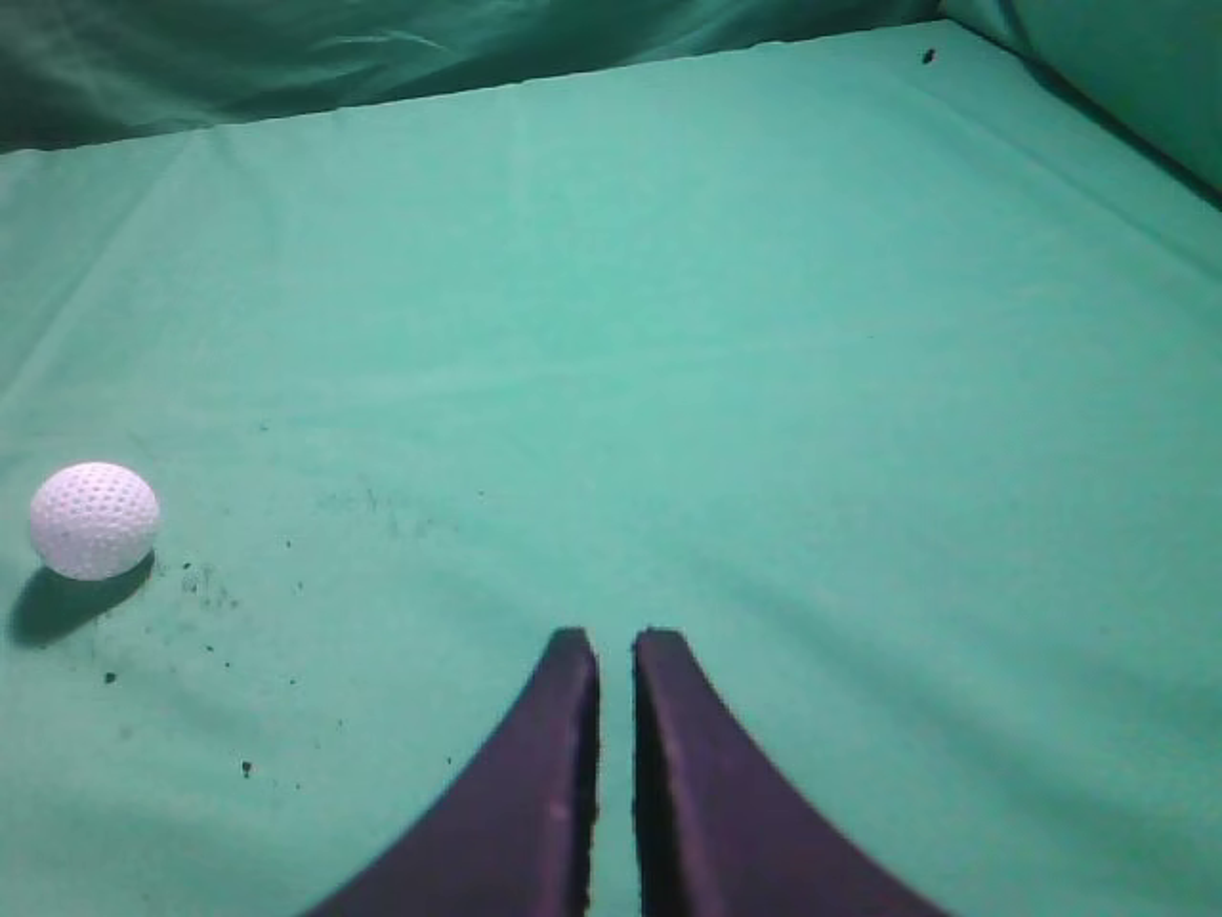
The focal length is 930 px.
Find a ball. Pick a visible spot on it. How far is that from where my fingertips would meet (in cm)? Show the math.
Where the fingertips would meet: at (606, 620), depth ~ 12.1 cm
Ball: at (94, 518), depth ~ 31.2 cm
Forward = object depth - fingertip depth = 31.2 - 12.1 = 19.1 cm
Right of the fingertips ~ -17.1 cm
Down from the fingertips ~ 0.6 cm
Total distance = sqrt(forward**2 + right**2 + down**2) = sqrt(19.1**2 + (-17.1)**2 + 0.6**2) = 25.6 cm
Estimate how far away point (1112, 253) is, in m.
0.420
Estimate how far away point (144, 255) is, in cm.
54.9
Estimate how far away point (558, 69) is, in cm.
72.7
